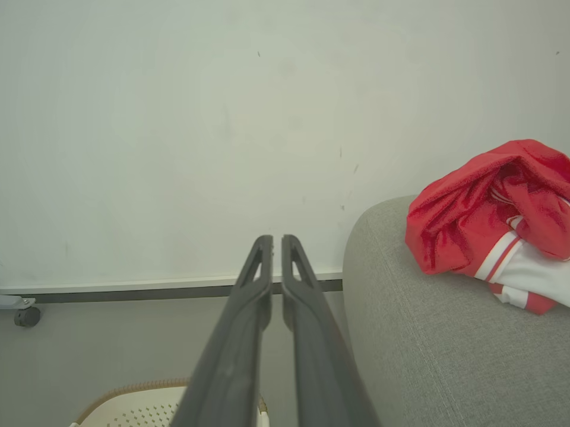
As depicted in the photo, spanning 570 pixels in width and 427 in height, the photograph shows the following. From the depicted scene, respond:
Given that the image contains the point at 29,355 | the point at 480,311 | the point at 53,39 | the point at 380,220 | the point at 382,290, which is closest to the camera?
the point at 480,311

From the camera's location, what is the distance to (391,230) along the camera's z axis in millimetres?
422

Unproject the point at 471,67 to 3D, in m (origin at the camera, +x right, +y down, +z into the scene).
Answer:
(0.345, -0.270, 0.540)

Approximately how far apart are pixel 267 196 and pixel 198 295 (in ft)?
1.225

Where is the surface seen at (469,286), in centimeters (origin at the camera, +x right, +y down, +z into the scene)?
(19.1, 7.5, 28.8)

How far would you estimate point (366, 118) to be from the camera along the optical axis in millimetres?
594

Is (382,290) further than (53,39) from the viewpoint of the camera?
No

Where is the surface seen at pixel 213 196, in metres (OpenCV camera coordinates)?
(-0.169, -0.041, 0.688)

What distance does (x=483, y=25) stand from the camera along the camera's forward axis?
1.675 feet

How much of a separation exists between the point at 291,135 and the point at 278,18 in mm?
205

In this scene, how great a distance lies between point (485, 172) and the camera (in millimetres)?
280

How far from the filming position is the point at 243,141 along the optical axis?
63.2cm

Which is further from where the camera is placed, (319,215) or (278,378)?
(319,215)

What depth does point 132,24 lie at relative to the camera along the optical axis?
0.556 m

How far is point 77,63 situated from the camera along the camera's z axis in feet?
1.935

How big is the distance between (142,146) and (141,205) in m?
0.148

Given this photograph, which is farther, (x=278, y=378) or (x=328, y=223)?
(x=328, y=223)

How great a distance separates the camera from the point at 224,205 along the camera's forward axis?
69.7 centimetres

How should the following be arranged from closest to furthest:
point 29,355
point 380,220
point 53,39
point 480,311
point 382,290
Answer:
point 480,311 → point 382,290 → point 380,220 → point 53,39 → point 29,355

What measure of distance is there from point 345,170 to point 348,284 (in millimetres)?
256

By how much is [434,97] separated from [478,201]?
358 mm

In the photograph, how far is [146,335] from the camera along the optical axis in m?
0.726

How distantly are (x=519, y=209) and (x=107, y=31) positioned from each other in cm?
72.0
